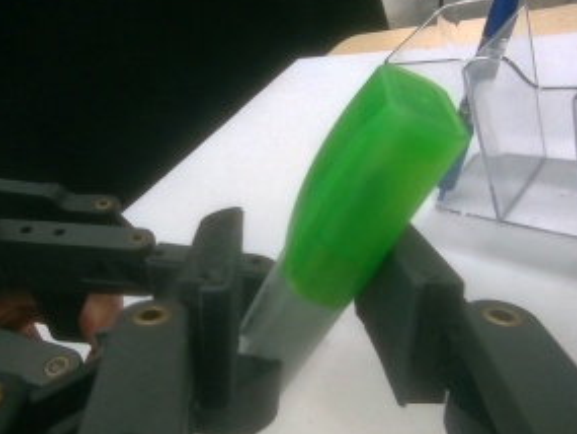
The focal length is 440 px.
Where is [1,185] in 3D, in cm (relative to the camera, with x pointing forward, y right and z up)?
(13.5, -9.3, 1.0)

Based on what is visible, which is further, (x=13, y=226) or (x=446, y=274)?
(x=13, y=226)

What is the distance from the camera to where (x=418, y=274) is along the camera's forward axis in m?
0.069

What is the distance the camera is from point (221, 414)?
0.313 feet

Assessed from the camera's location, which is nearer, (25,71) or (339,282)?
(339,282)

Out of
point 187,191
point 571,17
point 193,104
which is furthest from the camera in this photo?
point 193,104

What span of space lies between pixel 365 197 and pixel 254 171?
354 mm

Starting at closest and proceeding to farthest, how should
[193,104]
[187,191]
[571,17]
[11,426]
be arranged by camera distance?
[11,426], [571,17], [187,191], [193,104]

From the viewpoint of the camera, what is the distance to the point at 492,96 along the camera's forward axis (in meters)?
0.195

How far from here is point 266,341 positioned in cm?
9.5

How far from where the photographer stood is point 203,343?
7.0 cm

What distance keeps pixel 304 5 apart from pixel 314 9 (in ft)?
0.134

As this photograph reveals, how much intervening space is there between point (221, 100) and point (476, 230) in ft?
3.185

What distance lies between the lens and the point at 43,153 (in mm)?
884

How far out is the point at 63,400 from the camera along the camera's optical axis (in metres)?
0.060

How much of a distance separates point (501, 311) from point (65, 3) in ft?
3.391

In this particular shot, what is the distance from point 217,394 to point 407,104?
0.207 ft

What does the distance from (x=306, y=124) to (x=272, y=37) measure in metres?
0.868

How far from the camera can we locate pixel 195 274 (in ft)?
0.228

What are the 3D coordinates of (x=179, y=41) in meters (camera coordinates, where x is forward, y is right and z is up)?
(1.031, -0.262, 0.419)

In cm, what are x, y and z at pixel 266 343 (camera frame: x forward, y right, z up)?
(9.5, -0.5, -2.7)

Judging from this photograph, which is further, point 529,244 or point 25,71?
point 25,71

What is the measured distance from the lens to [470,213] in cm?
26.2
